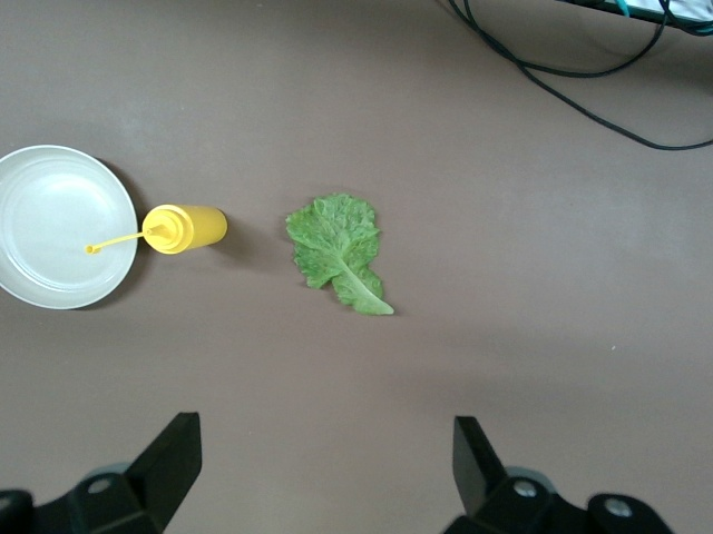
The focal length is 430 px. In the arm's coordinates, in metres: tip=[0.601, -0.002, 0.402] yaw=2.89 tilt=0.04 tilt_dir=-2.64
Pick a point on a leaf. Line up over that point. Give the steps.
Leaf: at (332, 230)
Where the gripper would land: (338, 289)
Error right in the image: about -0.007 m
Error up in the image: about 0.075 m
Image right, in the arm's axes = (cos(yaw), sin(yaw)) = (cos(2.89), sin(2.89)) = (-0.969, 0.249)
Image up, in the arm's axes = (-sin(yaw), cos(yaw)) = (-0.249, -0.969)
Move = error right * image right + error up * image up = -0.007 * (-0.969, 0.249) + 0.075 * (-0.249, -0.969) = (-0.012, -0.074) m
Goal = tip + move = (0.601, -0.002) + (-0.012, -0.074) = (0.589, -0.076) m
Distance to move = sqrt((-0.012)^2 + (-0.074)^2) = 0.075 m
Lined up before the move (within 0.02 m)? 0.075 >= 0.02, so no
